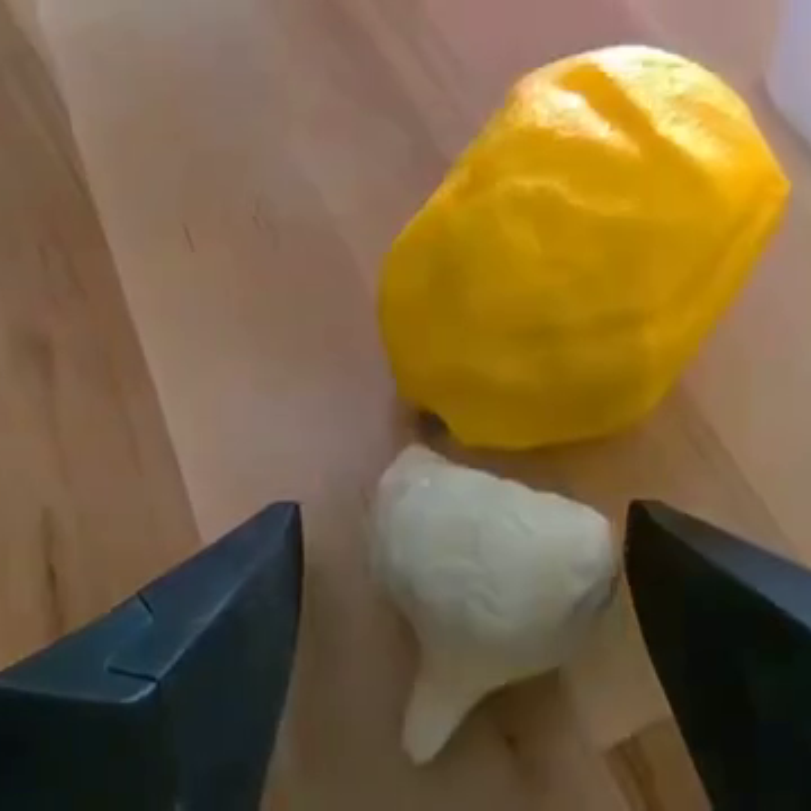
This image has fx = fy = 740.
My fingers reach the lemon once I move 1.2 centimeters to the right, 4.2 centimeters up and 0.1 centimeters back.
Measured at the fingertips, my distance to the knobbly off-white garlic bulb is 1.7 centimeters.
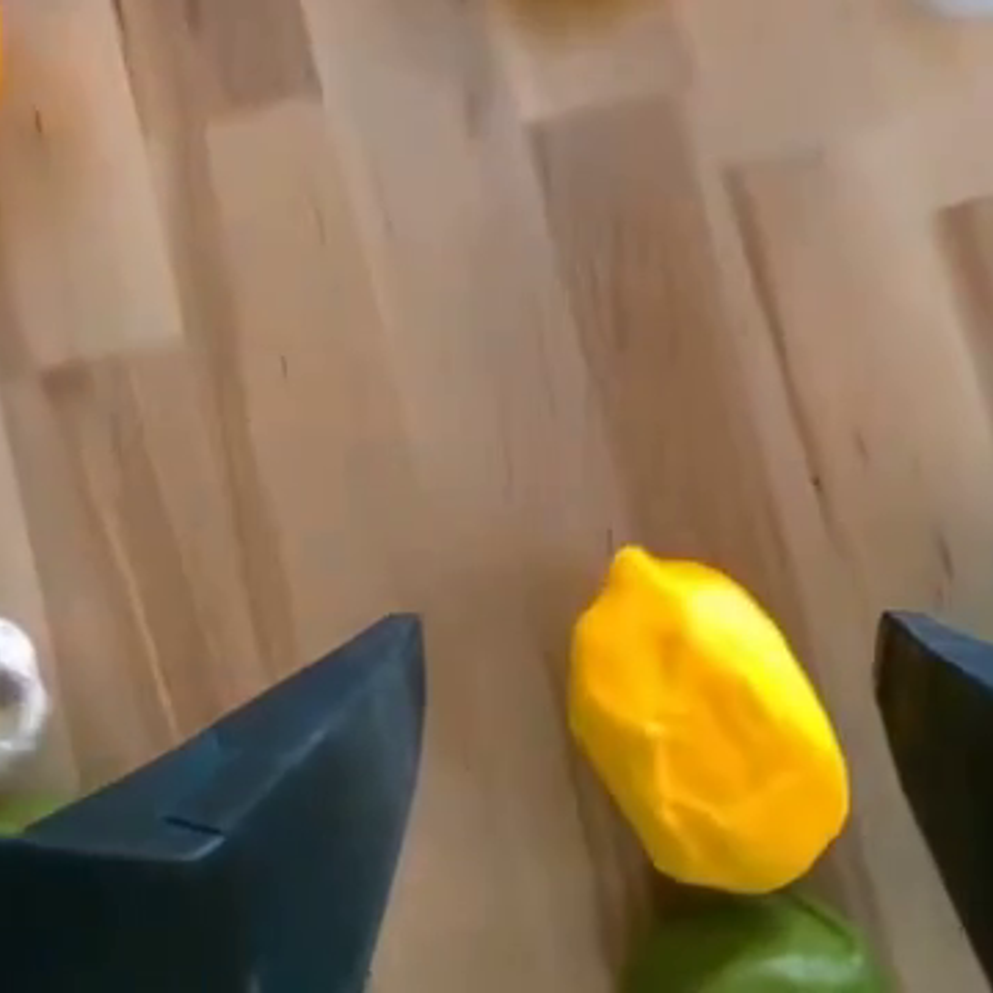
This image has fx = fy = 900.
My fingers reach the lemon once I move 1.1 centimeters to the right, 3.8 centimeters down and 4.1 centimeters forward.
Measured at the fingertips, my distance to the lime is 9.3 centimeters.
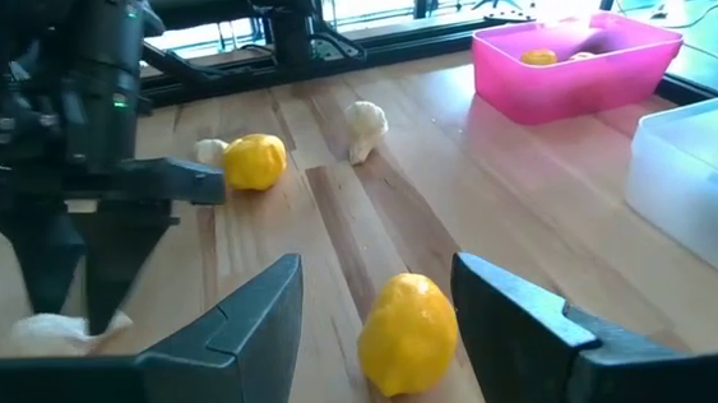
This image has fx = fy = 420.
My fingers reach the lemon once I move 2.1 centimeters to the right, 7.7 centimeters down and 7.4 centimeters forward.
